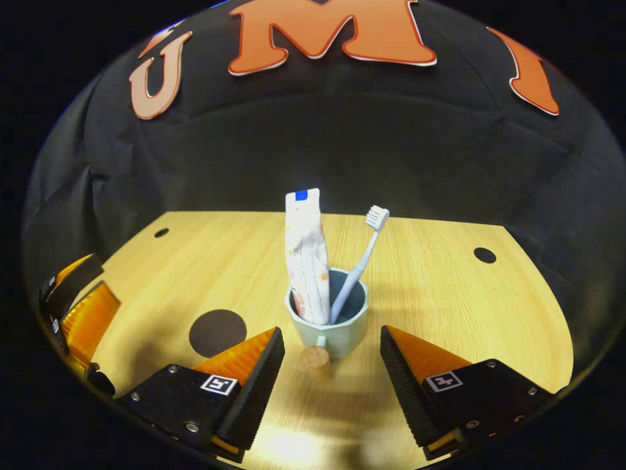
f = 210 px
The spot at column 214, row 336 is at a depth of 250 mm.
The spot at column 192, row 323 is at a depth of 272 mm.
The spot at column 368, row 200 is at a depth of 464 mm.
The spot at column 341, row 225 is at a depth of 482 mm.
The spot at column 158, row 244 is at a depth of 488 mm.
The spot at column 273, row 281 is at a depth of 351 mm.
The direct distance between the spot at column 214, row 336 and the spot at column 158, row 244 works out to 412 mm.
